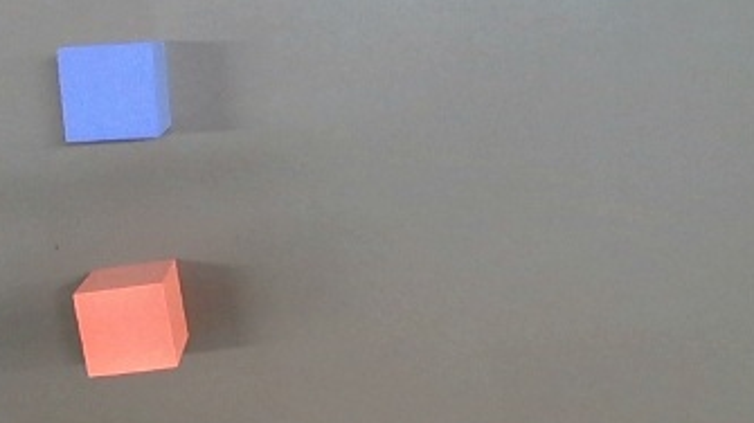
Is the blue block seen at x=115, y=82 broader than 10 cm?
no
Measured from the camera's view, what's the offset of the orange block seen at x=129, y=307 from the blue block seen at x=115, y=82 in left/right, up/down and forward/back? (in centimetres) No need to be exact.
0 cm right, then 15 cm down, then 3 cm forward
